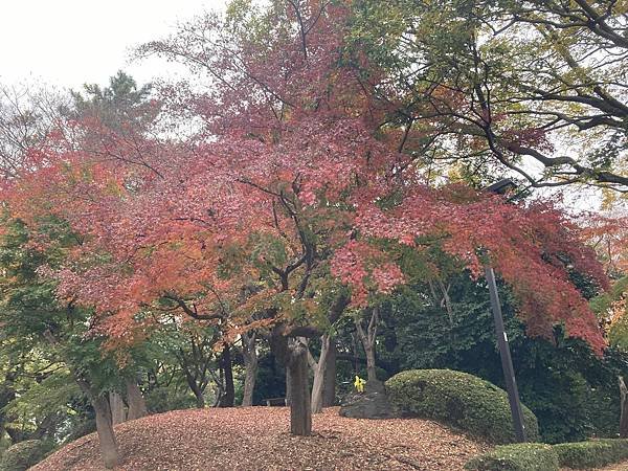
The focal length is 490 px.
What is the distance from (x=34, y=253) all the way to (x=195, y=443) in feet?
15.9

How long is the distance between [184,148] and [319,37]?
2957mm

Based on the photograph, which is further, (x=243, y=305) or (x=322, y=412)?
(x=322, y=412)

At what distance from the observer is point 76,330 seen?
9.10 meters

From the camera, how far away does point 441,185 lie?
7.52m

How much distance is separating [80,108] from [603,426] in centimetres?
2100

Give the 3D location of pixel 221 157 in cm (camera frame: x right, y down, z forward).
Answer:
(-119, -100, 631)

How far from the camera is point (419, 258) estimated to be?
650 centimetres

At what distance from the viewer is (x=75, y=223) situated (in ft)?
28.1

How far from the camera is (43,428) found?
18.7m

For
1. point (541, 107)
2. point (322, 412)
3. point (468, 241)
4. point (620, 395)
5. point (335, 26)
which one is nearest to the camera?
point (468, 241)

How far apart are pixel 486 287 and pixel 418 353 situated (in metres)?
2.95

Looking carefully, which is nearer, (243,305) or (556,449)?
(243,305)

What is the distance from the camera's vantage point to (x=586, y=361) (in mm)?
13070

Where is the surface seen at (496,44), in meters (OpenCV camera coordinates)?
(2.53, -2.64, 6.82)

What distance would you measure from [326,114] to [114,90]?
49.2 feet

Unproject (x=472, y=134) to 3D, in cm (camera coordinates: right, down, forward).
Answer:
(242, -154, 751)

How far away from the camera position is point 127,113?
16.4m

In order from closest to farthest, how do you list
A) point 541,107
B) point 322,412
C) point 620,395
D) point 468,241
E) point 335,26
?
point 468,241, point 335,26, point 541,107, point 322,412, point 620,395

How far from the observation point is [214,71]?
7.46m

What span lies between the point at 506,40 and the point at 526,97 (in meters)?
0.95

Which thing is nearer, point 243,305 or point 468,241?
point 468,241

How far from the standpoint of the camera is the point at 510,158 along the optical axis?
7992 millimetres
